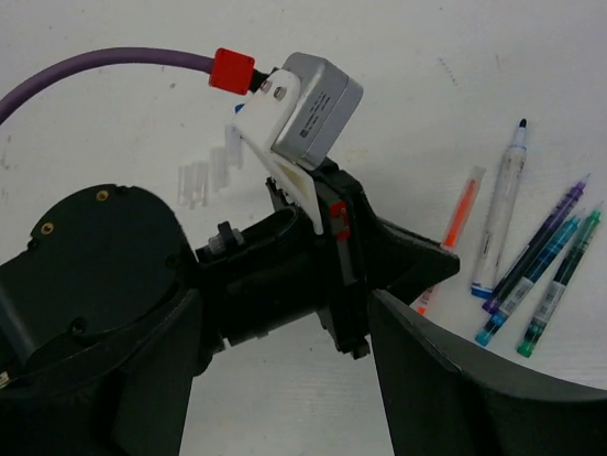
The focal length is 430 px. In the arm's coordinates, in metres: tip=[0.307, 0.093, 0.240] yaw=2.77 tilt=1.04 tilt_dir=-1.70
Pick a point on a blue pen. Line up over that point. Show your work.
Blue pen: at (566, 230)
Spot straight below the gripper: (339, 277)
Offset right in the picture ≈ 0.124 m
Offset up in the picture ≈ 0.032 m
Picture right, in the arm's axes = (cos(yaw), sin(yaw)) = (cos(2.77), sin(2.77)) = (-0.932, 0.363)
Picture up, in the arm's axes = (-sin(yaw), cos(yaw)) = (-0.363, -0.932)
Move = offset right * picture right + offset up * picture up = 0.124 * (-0.932, 0.363) + 0.032 * (-0.363, -0.932) = (-0.127, 0.015) m
Goal = tip + move = (0.307, 0.093) + (-0.127, 0.015) = (0.180, 0.108) m
Length of the move = sqrt((-0.127)^2 + 0.015^2) = 0.128 m
Lined up before the move (within 0.02 m)? 0.128 >= 0.02, so no
